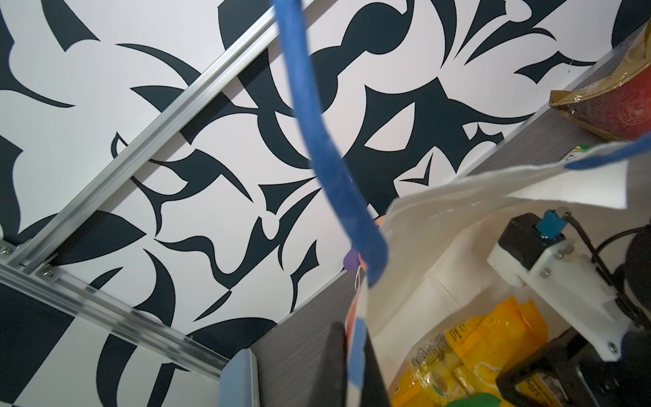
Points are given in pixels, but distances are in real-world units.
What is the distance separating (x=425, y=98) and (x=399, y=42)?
0.333 feet

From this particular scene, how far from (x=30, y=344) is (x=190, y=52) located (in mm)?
439

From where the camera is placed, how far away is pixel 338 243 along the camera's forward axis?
565 millimetres

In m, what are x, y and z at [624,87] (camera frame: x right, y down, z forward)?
(0.410, -0.148, 0.335)

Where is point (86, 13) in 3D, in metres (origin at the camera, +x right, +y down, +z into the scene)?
(-0.290, -0.218, 0.336)

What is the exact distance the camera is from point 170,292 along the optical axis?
0.526 meters

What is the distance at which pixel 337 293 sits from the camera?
21.22 inches

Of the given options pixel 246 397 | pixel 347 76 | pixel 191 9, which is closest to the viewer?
pixel 191 9

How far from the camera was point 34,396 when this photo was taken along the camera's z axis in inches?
15.61

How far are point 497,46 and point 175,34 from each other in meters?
0.516

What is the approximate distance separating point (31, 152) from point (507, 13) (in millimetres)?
750

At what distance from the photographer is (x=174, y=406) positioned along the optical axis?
524mm

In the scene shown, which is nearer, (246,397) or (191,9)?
(191,9)

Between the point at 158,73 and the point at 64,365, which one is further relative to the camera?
the point at 64,365

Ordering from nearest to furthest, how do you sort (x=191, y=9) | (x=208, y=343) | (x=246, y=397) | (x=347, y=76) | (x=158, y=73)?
1. (x=191, y=9)
2. (x=158, y=73)
3. (x=347, y=76)
4. (x=246, y=397)
5. (x=208, y=343)

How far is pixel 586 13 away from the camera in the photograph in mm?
449

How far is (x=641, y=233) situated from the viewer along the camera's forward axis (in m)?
0.115

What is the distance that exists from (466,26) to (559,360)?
46.6cm

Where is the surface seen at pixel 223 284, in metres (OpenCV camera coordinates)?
(-0.193, 0.144, 0.547)

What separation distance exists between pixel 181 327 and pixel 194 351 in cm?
5.6

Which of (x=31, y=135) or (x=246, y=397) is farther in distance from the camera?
(x=246, y=397)

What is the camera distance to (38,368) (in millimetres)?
411

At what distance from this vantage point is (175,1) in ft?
1.137
